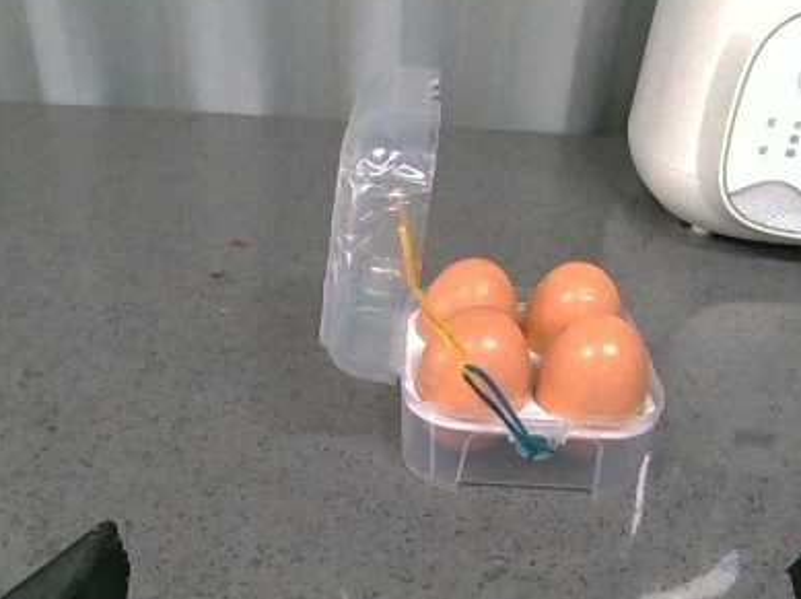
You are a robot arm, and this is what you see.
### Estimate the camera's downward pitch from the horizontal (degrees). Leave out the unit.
27

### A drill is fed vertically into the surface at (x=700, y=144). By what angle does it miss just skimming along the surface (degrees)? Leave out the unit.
3

